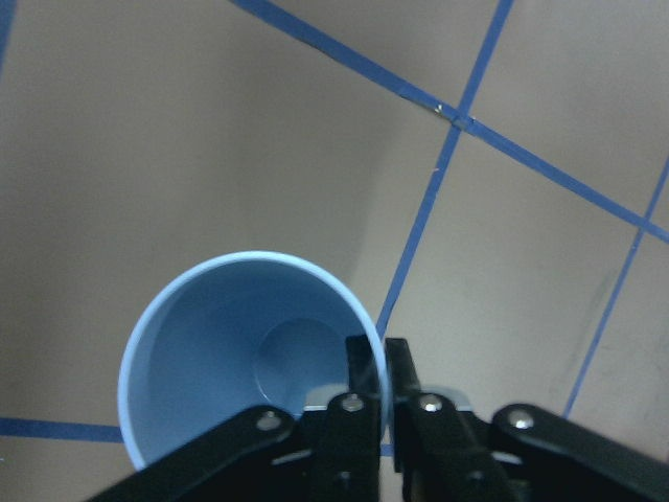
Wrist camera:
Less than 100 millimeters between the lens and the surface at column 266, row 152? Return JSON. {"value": false}
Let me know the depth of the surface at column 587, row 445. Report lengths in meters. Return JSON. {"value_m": 0.10}
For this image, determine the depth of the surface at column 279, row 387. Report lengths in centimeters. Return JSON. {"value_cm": 24}
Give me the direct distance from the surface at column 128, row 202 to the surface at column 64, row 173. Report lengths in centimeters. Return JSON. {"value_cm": 3}
